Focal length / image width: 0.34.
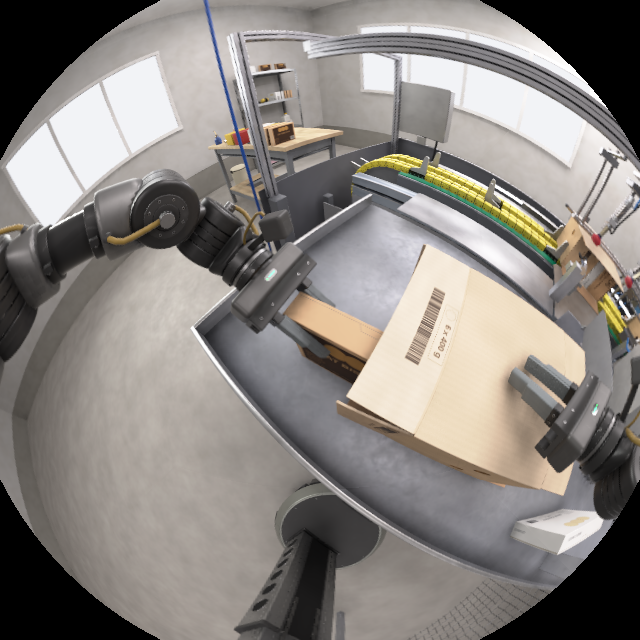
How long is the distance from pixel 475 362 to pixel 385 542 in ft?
4.479

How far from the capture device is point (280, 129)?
43.88 inches

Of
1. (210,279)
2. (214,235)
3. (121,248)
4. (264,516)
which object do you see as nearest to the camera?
(121,248)

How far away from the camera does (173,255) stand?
208.4cm

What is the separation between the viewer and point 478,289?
0.250 m

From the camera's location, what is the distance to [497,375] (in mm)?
190

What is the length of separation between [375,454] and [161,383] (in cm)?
171.0

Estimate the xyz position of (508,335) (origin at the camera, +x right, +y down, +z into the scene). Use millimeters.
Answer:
(254, 21, 211)

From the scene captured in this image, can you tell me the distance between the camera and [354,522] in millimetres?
663

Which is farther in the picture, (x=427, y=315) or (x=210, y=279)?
(x=210, y=279)

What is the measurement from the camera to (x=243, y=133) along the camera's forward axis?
1303mm

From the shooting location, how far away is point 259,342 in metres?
0.420

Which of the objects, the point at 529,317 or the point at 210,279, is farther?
the point at 210,279

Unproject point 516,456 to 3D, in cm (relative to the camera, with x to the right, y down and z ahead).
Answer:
(22.8, 15.8, 13.7)

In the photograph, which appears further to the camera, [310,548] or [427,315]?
[310,548]

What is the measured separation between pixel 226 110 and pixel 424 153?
3.131 metres

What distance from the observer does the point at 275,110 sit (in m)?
2.471

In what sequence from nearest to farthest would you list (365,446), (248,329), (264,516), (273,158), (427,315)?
(427,315) < (365,446) < (248,329) < (264,516) < (273,158)

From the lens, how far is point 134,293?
73.63 inches

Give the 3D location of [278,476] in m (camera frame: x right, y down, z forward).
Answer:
(-0.240, 0.906, 1.003)

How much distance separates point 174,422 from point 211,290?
3.734ft

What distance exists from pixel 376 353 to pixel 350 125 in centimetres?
480.1

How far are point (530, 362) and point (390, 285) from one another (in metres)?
0.333
